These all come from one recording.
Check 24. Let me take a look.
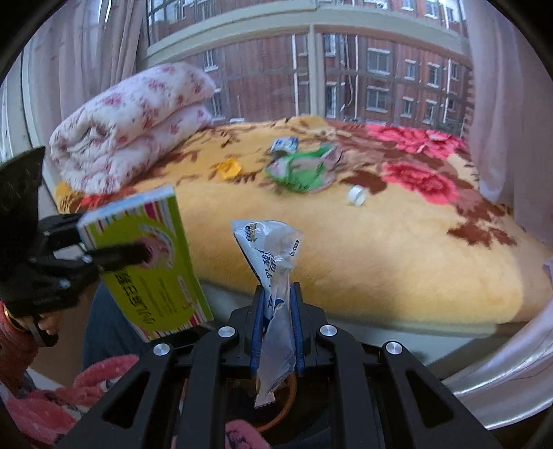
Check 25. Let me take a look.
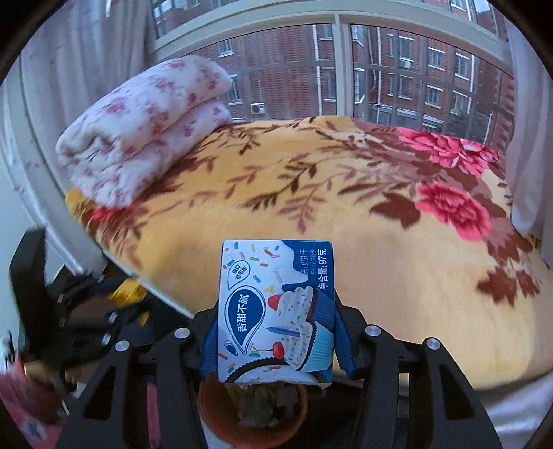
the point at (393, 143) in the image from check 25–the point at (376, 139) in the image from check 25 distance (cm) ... 5.3
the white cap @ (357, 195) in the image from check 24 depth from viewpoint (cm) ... 33.5
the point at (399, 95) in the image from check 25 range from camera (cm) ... 52.5
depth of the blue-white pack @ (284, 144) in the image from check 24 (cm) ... 43.1
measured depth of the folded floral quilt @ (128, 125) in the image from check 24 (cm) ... 39.1
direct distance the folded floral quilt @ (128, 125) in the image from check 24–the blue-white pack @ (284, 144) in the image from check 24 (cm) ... 42.0
